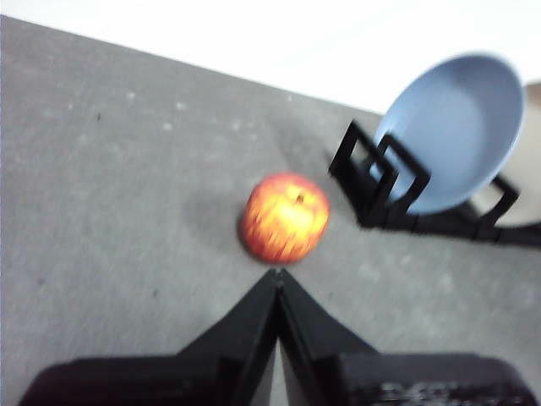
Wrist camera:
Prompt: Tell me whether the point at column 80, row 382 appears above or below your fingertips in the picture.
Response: below

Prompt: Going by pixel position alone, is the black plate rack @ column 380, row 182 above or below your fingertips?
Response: above

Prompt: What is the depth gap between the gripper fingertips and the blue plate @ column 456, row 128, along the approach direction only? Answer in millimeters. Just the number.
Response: 353

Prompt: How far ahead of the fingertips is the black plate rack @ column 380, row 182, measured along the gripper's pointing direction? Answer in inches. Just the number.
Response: 11.1

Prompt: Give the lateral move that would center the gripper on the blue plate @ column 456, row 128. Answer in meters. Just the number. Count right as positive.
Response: +0.217

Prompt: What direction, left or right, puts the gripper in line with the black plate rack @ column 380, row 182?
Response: right

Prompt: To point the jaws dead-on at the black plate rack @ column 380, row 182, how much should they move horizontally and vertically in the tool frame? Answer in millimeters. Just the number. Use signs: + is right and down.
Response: (+112, +52)

